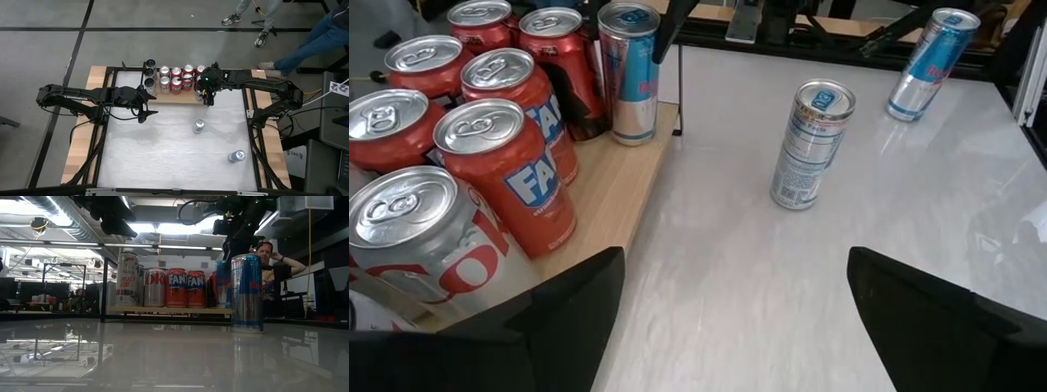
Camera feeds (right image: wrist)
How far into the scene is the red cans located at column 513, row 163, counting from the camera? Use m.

0.221 meters.

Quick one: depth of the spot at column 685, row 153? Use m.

0.446 meters.

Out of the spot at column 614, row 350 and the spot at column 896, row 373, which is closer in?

The spot at column 896, row 373.

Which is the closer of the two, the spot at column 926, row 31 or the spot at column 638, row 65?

The spot at column 638, row 65.

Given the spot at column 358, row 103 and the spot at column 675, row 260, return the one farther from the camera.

The spot at column 675, row 260.

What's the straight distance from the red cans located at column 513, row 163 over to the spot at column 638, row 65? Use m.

0.141 meters.

